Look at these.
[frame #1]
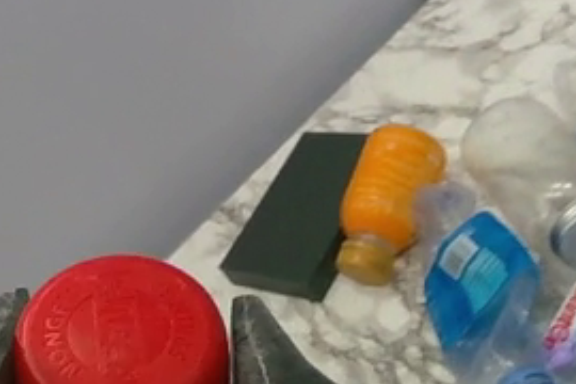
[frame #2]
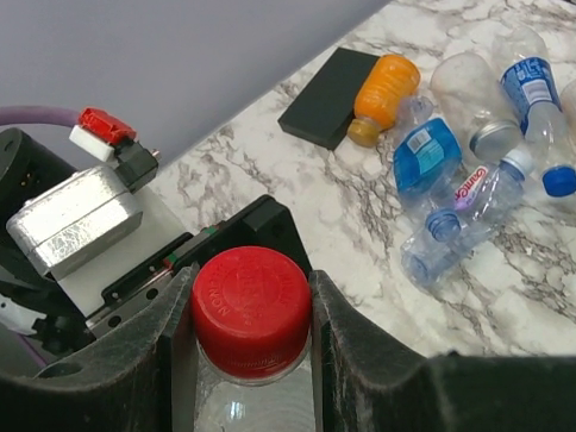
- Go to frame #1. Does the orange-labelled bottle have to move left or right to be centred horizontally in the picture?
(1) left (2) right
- (1) left
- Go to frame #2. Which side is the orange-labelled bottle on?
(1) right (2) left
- (1) right
